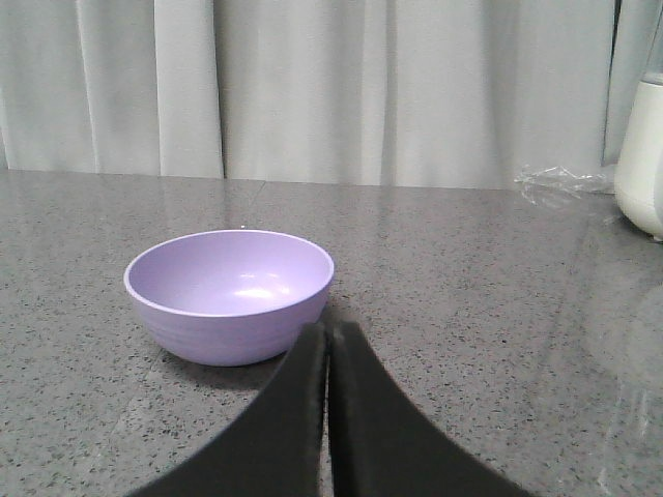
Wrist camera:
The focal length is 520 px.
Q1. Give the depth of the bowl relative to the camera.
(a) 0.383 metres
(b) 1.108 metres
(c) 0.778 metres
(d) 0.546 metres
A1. (a)

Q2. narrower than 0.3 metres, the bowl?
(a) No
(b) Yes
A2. (b)

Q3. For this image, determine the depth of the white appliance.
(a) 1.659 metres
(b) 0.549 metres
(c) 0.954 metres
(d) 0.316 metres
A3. (b)

